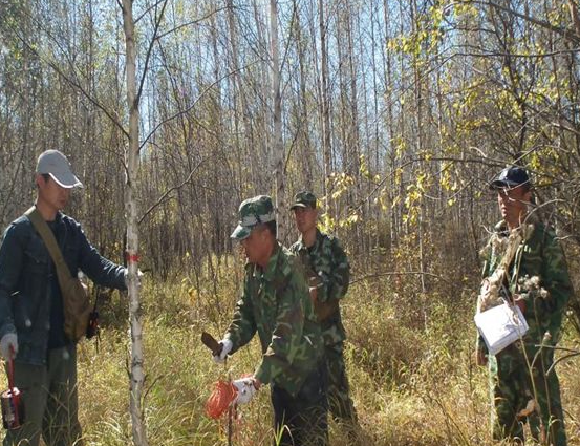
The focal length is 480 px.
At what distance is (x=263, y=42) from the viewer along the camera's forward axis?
7174 mm

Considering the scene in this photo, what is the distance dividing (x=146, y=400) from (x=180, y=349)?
1.40 meters

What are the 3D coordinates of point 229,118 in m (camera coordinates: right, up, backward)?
(-1.34, 2.28, -10.51)

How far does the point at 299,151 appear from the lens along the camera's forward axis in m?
12.2

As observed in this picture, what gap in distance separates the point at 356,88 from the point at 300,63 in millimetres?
3352

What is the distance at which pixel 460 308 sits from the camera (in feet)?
20.5

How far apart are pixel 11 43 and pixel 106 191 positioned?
11.5 ft

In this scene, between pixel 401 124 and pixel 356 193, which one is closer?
pixel 401 124

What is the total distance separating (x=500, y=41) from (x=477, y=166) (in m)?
1.62

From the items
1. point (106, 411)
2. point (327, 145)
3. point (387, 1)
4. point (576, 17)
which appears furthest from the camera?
point (387, 1)

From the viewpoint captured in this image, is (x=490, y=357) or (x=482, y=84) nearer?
(x=490, y=357)

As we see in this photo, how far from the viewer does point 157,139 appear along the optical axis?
10094 millimetres

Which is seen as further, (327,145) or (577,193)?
(327,145)

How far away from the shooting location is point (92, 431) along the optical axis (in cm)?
292

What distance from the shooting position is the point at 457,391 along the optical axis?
372 cm

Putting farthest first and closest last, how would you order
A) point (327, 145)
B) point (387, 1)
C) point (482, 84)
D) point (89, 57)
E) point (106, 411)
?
point (387, 1) > point (89, 57) > point (327, 145) > point (482, 84) > point (106, 411)

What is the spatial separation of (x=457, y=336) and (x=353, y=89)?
20.7 ft

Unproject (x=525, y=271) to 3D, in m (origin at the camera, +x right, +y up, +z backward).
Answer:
(1.24, -0.26, -2.64)

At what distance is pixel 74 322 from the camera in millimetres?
2483

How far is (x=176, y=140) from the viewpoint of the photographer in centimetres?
915

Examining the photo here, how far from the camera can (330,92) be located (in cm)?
942

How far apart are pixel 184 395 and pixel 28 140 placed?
848 centimetres

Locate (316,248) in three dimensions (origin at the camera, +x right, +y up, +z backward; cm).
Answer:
(19, -19, -354)
